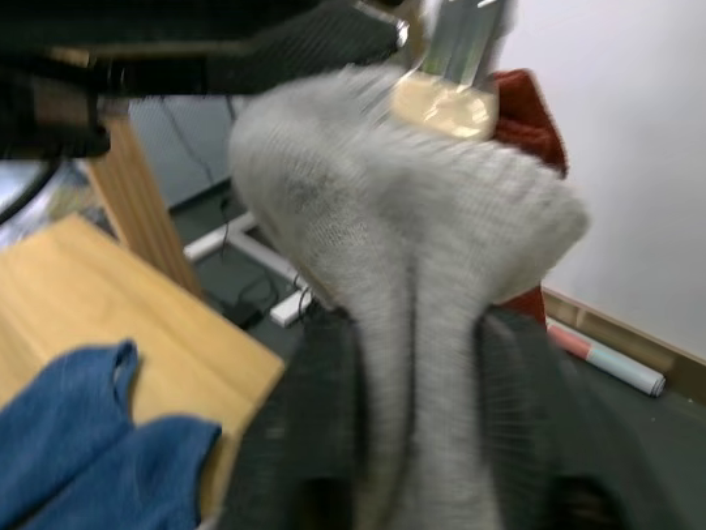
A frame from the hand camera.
Q: How much is the distance from the spot at pixel column 136, row 249 to the metal clip near column 460, row 51?
A: 17.0 inches
Q: What's the z-distance of the metal clip near column 460, row 51 from the camera?
A: 4.2 inches
Q: i need the depth for the spot at pixel column 393, row 94
A: 4.0 inches
Q: Can you measure the spot at pixel column 21, row 332 to the spot at pixel column 1, row 430?
A: 4.4 inches
Q: which is nearer, the spot at pixel column 21, row 332 or the spot at pixel column 317, row 162
A: The spot at pixel column 317, row 162
